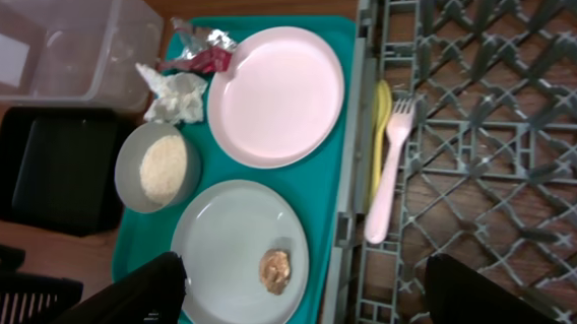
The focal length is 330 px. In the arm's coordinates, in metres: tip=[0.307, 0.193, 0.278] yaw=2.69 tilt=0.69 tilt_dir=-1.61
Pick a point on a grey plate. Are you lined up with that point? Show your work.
Grey plate: at (238, 221)
Going straight down, the gripper lands at: (382, 233)
Offset right in the image: about -0.182 m
Offset up in the image: about 0.008 m
Image right, in the arm's axes = (cos(yaw), sin(yaw)) = (cos(2.69), sin(2.69)) = (-0.900, 0.436)
Image up, in the arm's axes = (-sin(yaw), cos(yaw)) = (-0.436, -0.900)
Move = offset right * image right + offset up * image up = -0.182 * (-0.900, 0.436) + 0.008 * (-0.436, -0.900) = (0.160, -0.087) m
Target = tip + move = (0.307, 0.193) + (0.160, -0.087) = (0.467, 0.106) m
Distance to move = sqrt(0.160^2 + (-0.087)^2) = 0.182 m
Lined up (within 0.02 m)? 0.182 >= 0.02, so no
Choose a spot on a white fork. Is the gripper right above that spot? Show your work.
White fork: at (400, 124)
Going straight down, the gripper lands at: (382, 233)
Offset right in the image: about 0.021 m
Offset up in the image: about 0.109 m
Image right, in the arm's axes = (cos(yaw), sin(yaw)) = (cos(2.69), sin(2.69)) = (-0.900, 0.436)
Image up, in the arm's axes = (-sin(yaw), cos(yaw)) = (-0.436, -0.900)
Move = offset right * image right + offset up * image up = 0.021 * (-0.900, 0.436) + 0.109 * (-0.436, -0.900) = (-0.066, -0.089) m
Target = tip + move = (0.307, 0.193) + (-0.066, -0.089) = (0.241, 0.104) m
Distance to move = sqrt((-0.066)^2 + (-0.089)^2) = 0.111 m
Lined up (within 0.02 m)? 0.111 >= 0.02, so no
